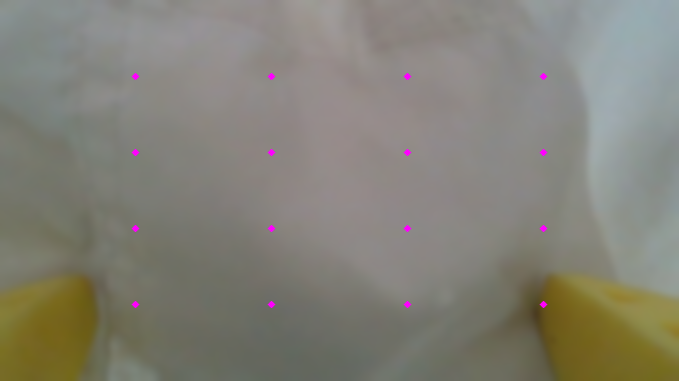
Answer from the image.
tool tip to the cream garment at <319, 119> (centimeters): 3.9
